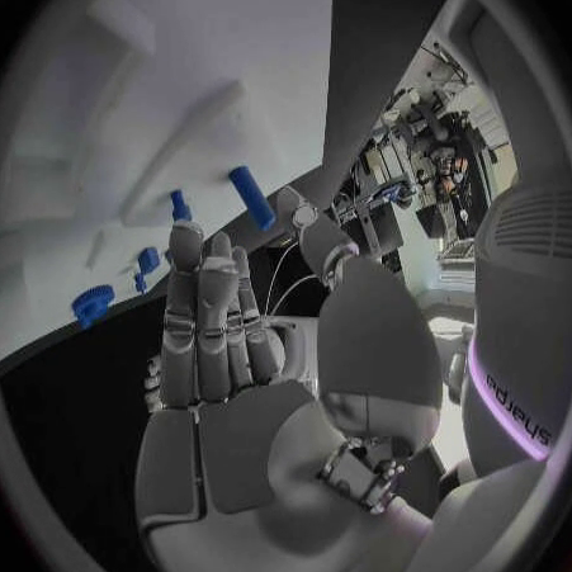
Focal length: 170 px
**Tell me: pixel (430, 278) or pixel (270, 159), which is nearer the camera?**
Of the two, pixel (430, 278) and pixel (270, 159), the one nearest the camera is pixel (270, 159).

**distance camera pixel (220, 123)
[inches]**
The photo places pixel (220, 123) at a depth of 2.9 inches.

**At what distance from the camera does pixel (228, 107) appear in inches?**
The photo places pixel (228, 107) at a depth of 2.6 inches.

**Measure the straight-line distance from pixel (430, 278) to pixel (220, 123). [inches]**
In the real scene, pixel (430, 278) and pixel (220, 123) are separated by 156.3 inches, point to point.

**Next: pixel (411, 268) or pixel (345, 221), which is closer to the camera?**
Of pixel (411, 268) and pixel (345, 221), the one in front from the camera's view is pixel (345, 221).

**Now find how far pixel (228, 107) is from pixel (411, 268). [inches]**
The vector from pixel (411, 268) to pixel (228, 107) has a length of 147.8 inches.

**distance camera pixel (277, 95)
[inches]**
The distance between the lens and pixel (277, 95) is 2.9 inches.

